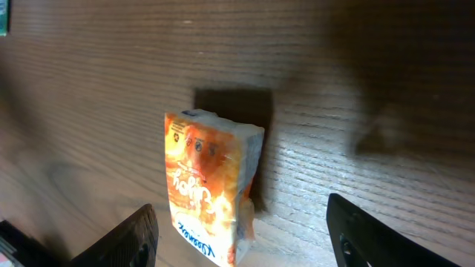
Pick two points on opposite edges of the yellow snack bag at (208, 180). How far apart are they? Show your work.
Actual size ≈ 7.1 cm
Edge pixels: (202, 252), (215, 114)
Apparent size = √((215 − 202)² + (252 − 114)²) = 139 px
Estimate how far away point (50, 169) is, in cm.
27.4
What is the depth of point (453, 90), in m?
0.086
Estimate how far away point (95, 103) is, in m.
0.192
